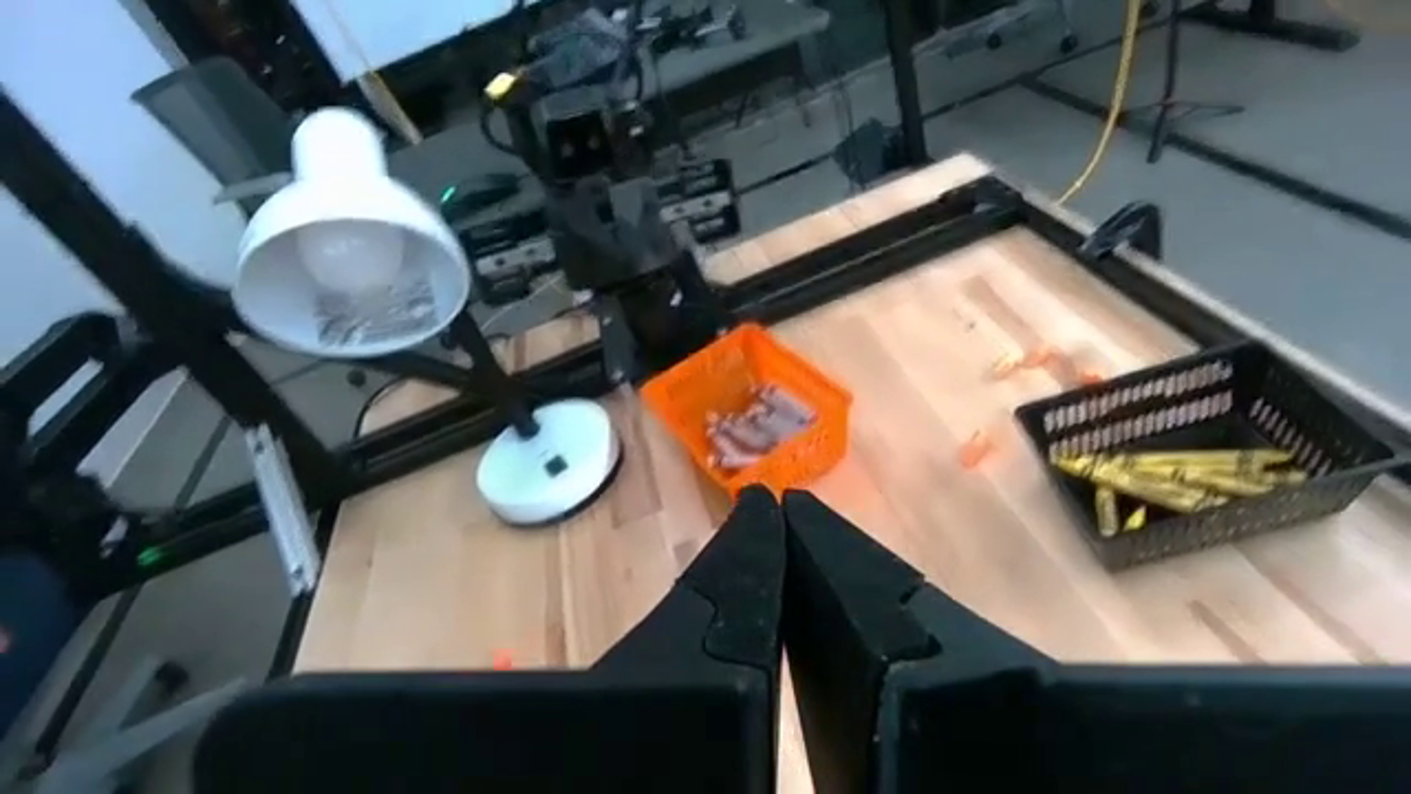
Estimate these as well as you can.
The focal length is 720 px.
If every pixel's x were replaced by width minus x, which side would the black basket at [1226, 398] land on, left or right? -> Left.
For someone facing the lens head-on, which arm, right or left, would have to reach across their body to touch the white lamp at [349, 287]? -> Left.
